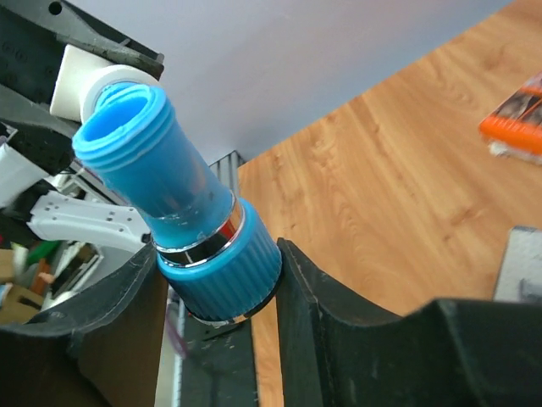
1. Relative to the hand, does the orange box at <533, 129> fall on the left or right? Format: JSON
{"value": "right"}
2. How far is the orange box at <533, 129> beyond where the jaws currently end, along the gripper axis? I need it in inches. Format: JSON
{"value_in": 8.7}
